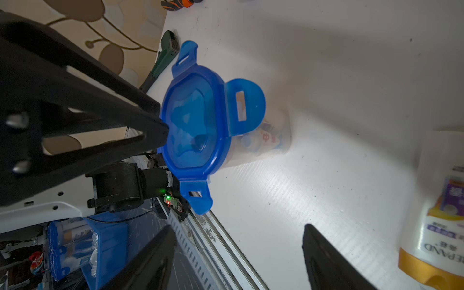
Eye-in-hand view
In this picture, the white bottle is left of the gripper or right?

Right.

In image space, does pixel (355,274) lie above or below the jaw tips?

Below.

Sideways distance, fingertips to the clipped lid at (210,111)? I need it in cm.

Left 1.9 centimetres.

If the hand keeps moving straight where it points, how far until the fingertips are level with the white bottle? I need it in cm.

About 2.1 centimetres.

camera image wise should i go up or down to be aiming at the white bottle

Down.

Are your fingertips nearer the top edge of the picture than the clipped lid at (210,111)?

No.

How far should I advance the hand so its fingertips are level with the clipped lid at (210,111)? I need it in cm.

About 4.6 centimetres.

